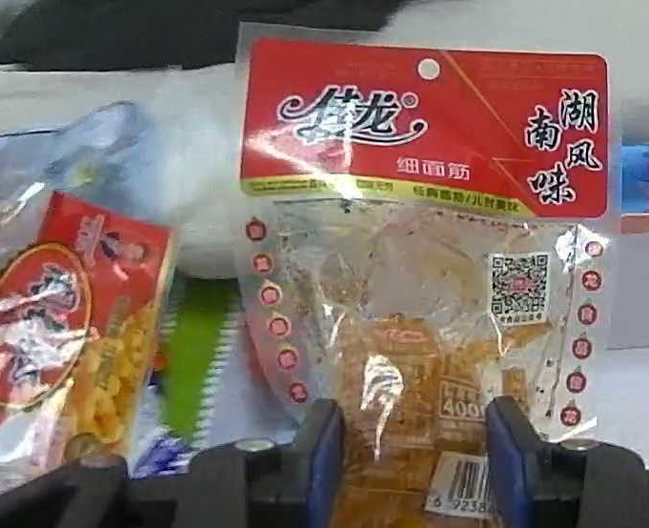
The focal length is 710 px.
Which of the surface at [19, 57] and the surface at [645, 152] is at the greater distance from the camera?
I'd go with the surface at [19, 57].
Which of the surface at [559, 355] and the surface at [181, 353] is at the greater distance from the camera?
I'd go with the surface at [181, 353].
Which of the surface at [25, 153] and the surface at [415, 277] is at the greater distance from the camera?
I'd go with the surface at [25, 153].
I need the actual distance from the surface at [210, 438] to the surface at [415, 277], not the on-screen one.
Looks like 13.1 inches.
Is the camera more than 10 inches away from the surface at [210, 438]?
Yes.
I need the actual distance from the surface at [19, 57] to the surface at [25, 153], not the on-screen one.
They're about 16.2 inches apart.
